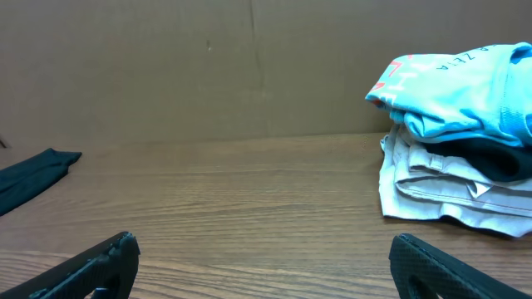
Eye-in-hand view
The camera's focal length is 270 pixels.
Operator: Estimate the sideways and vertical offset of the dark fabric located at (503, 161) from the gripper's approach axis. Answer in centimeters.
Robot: 24.2 cm to the right; 5.3 cm down
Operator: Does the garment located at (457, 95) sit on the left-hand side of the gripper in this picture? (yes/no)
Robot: no
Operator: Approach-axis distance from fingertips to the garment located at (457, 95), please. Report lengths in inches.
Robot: about 9.0 in
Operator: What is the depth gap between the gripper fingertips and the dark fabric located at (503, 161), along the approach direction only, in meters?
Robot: about 0.171 m
